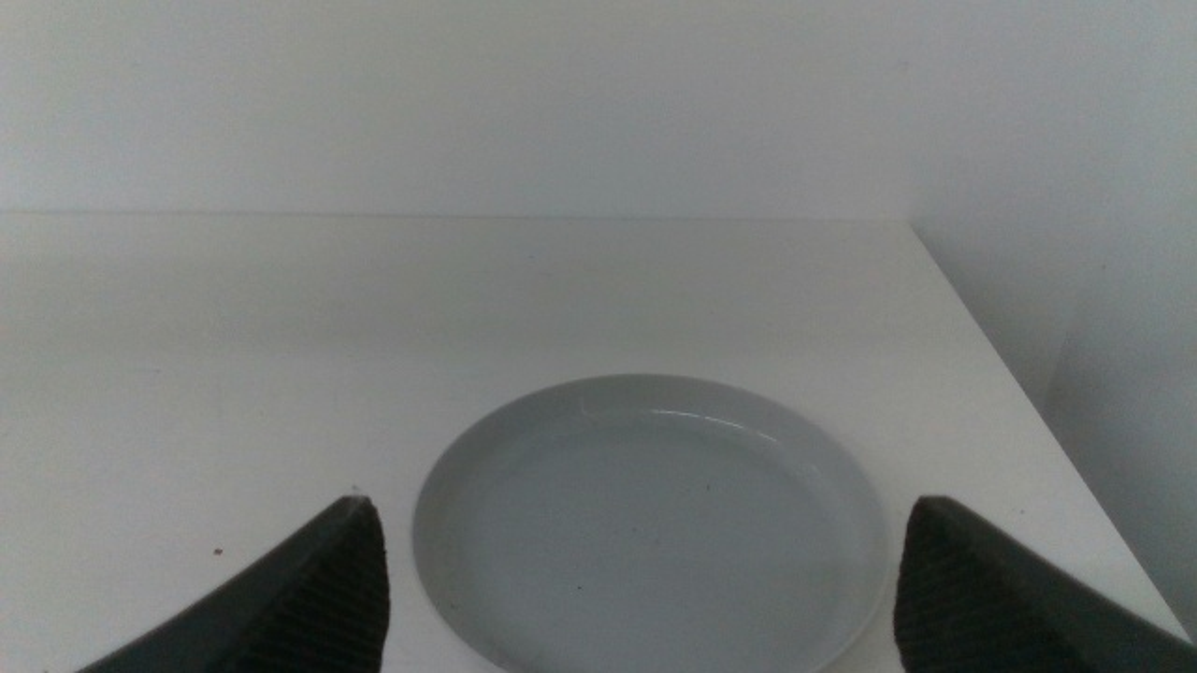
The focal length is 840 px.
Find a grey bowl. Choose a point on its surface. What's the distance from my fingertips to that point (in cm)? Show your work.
Where the fingertips would meet: pixel (645, 560), depth: about 11.9 cm
Grey bowl: pixel (651, 520), depth: about 35.5 cm
Ahead = object depth - fingertip depth = 35.5 - 11.9 = 23.6 cm
Right of the fingertips: about 1.6 cm
Down from the fingertips: about 4.7 cm
Straight-line distance = sqrt(ahead^2 + right^2 + down^2) = sqrt(23.6^2 + 1.6^2 + 4.7^2) = 24.1 cm
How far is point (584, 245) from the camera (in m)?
0.59
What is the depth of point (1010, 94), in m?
0.57
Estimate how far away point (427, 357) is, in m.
0.46
